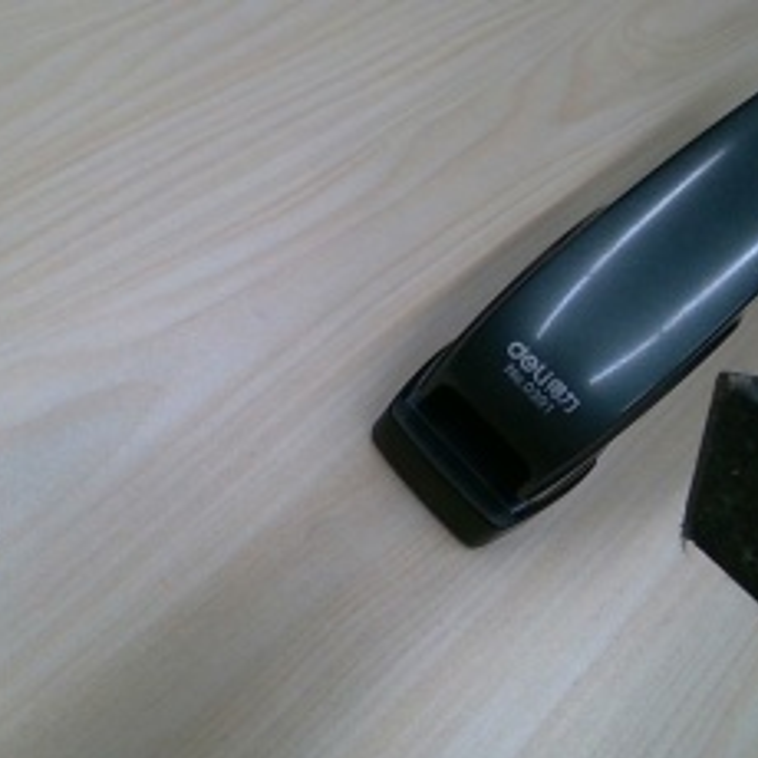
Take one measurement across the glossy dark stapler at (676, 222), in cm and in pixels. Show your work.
True size ≈ 4.0 cm
Opposite edges: (636, 181), (751, 299)
Size in pixels = √((751 - 636)² + (299 - 181)²) = 165 px
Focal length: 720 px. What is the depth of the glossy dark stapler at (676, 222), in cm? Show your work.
Depth = focal length · true size / size in pixels = 720 · 4.0 / 165 = 17.5 cm
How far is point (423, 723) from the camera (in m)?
0.171
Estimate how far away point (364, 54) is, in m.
0.284
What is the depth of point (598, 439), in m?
0.165
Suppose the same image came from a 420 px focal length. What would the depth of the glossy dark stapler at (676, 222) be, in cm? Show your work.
Depth = focal length · true size / size in pixels = 420 · 4.0 / 165 = 10.2 cm
